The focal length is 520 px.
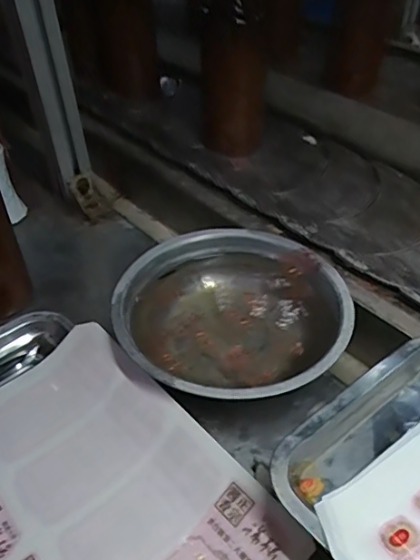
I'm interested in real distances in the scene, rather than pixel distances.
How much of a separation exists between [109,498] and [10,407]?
0.427 feet

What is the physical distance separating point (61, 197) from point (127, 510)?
0.454 m

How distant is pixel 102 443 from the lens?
400 mm

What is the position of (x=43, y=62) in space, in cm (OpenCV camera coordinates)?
(-19.6, -25.5, 62.6)

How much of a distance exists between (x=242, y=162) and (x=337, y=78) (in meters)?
0.301

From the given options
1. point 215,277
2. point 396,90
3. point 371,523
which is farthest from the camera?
point 396,90

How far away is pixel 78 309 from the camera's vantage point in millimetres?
584

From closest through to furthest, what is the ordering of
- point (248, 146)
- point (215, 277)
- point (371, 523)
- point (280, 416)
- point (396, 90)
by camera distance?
point (371, 523)
point (280, 416)
point (215, 277)
point (248, 146)
point (396, 90)

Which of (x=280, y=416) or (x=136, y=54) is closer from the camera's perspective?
(x=280, y=416)

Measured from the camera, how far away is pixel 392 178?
2.159 feet

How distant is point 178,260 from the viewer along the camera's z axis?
535 millimetres

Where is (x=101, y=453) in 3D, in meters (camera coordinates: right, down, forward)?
(-0.085, 0.136, 0.394)

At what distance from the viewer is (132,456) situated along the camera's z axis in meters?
0.390

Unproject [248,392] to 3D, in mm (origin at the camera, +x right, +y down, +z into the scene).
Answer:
(28, 84, 384)

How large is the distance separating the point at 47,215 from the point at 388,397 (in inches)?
18.78

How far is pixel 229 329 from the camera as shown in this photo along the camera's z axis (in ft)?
1.581

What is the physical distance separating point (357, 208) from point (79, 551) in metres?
0.472

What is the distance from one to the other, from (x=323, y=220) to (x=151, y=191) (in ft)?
0.815

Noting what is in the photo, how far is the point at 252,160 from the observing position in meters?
0.722

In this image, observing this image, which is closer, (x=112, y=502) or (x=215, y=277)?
(x=112, y=502)

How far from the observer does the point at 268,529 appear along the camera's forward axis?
33.2cm

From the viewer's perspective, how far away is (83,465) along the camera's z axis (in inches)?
15.34

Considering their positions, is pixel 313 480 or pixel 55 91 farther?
pixel 55 91
